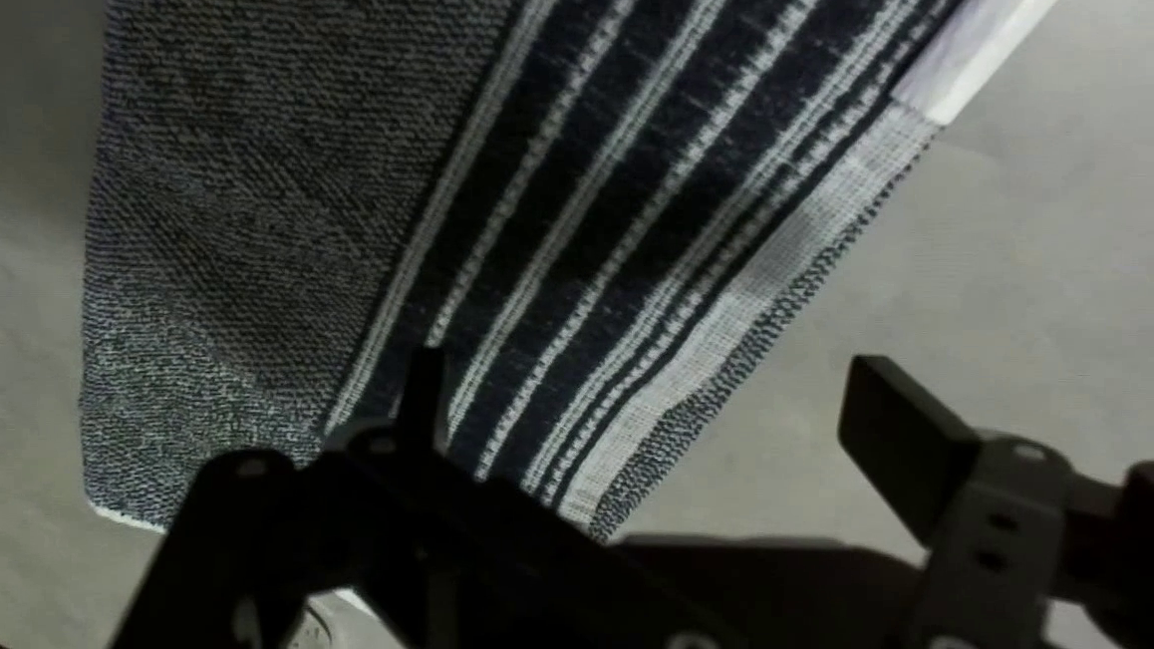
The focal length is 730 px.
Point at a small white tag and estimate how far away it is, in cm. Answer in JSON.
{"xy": [992, 22], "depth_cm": 16.4}
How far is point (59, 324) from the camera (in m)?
0.341
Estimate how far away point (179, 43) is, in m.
0.232
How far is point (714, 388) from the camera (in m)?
0.255
